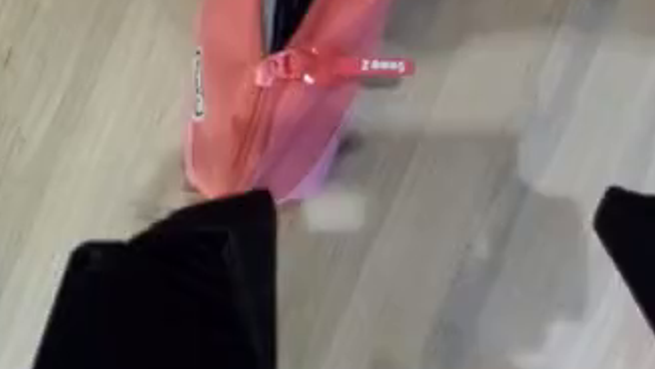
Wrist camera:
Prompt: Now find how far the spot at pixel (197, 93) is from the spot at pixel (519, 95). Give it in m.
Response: 0.176 m

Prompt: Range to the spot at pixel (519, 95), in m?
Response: 0.407 m

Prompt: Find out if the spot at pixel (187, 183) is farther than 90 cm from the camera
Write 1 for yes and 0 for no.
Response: 0

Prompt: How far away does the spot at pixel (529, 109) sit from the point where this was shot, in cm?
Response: 40.7 cm

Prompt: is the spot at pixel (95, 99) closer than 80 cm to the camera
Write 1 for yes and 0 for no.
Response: 1

